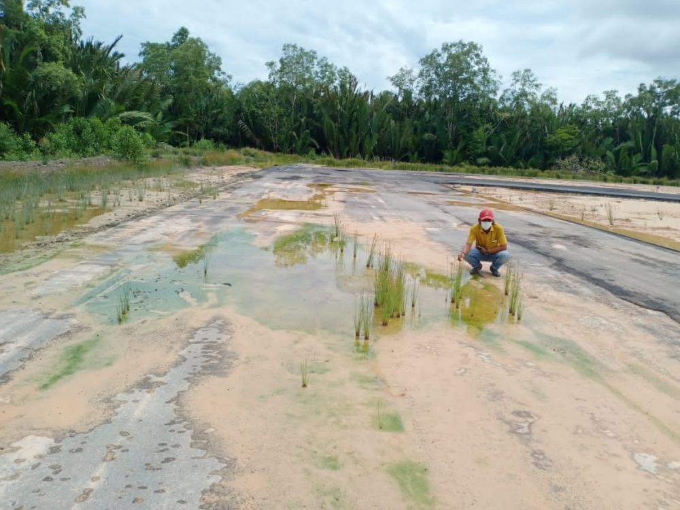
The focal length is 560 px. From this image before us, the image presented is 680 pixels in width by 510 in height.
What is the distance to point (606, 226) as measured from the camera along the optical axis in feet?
41.3

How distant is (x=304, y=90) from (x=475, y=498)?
43387mm

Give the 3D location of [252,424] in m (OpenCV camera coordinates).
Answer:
(-0.50, 0.97, 3.20)

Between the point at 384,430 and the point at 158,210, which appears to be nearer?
the point at 384,430

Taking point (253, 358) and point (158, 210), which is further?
point (158, 210)

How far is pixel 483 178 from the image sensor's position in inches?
1187

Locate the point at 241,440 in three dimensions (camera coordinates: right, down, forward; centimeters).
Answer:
(-53, 101, 302)

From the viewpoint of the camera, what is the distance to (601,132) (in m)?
42.8

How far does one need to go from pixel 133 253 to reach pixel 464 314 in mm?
4359

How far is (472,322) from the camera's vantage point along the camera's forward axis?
5344mm

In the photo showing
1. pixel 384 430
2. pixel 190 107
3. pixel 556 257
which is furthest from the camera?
pixel 190 107

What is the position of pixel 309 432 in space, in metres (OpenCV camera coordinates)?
(-0.18, 1.00, 3.16)

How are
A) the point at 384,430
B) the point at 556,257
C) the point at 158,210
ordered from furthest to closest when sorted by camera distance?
the point at 158,210 → the point at 556,257 → the point at 384,430

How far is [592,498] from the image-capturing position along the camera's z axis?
2.72 m

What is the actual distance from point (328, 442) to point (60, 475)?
1.32m

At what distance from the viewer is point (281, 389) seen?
3684 millimetres

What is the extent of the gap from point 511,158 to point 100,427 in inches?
1576

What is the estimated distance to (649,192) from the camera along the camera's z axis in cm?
2523

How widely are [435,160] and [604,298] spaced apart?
121 feet

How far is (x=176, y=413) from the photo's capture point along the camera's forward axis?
3271mm

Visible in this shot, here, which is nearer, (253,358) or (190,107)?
(253,358)

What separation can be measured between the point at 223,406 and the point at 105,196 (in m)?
9.51

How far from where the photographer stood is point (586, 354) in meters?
4.62
